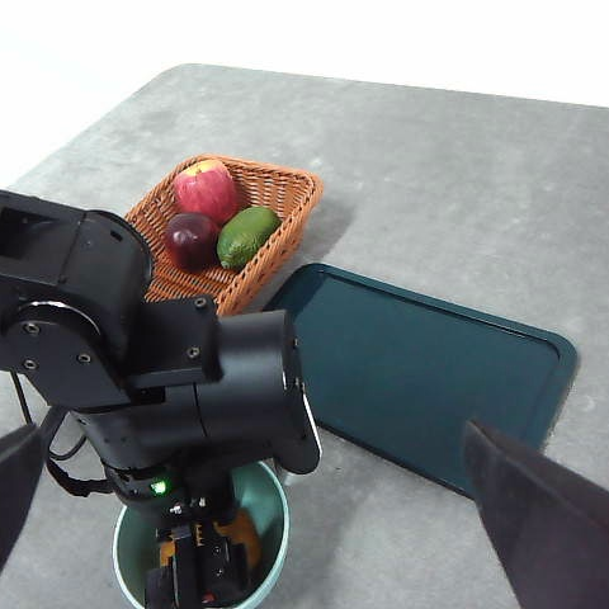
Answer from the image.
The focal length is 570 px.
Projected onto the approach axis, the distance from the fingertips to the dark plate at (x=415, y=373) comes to 325 millimeters.
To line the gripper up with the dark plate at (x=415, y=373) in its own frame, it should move 137 millimeters to the right and 159 millimeters down.
